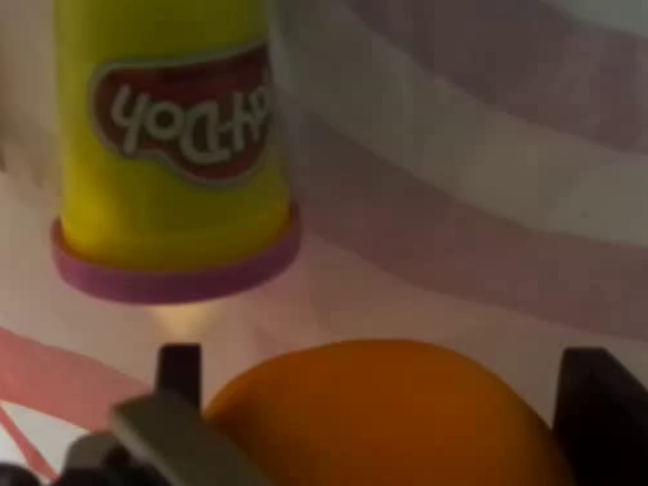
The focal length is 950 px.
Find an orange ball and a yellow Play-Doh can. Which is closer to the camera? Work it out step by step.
Orange ball: pixel (393, 436), depth ≈ 14.2 cm
Yellow Play-Doh can: pixel (180, 222), depth ≈ 17.2 cm
Comparison: 14.2 < 17.2
Answer: orange ball
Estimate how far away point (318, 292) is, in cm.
22.7
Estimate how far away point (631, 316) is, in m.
0.209
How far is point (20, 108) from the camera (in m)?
0.218
